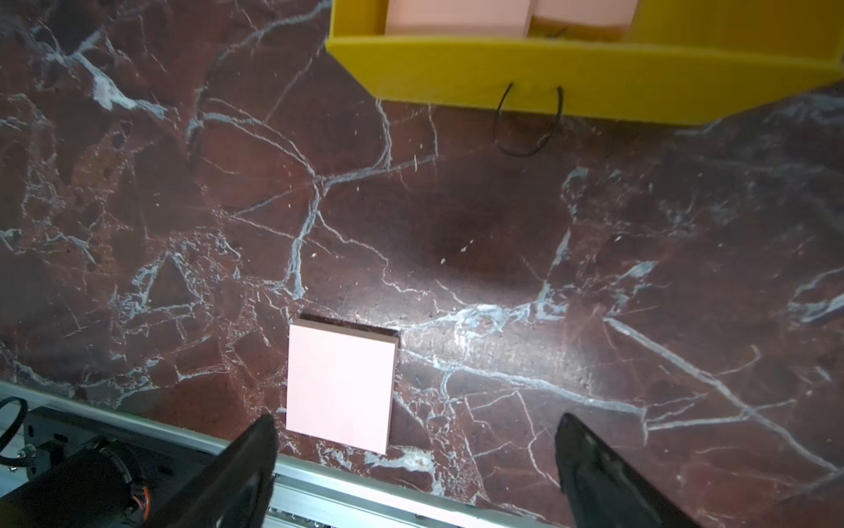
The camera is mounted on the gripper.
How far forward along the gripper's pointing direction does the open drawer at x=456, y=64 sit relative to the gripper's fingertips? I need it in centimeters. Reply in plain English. The forward distance from the fingertips along the approach axis to the open drawer at x=456, y=64 is 8.9 centimeters.
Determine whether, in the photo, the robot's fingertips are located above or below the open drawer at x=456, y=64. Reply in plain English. The robot's fingertips appear below the open drawer at x=456, y=64 in the photo.
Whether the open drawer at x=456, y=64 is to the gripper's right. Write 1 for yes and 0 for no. 1
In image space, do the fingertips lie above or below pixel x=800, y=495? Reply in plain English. In the image, the fingertips are above pixel x=800, y=495.
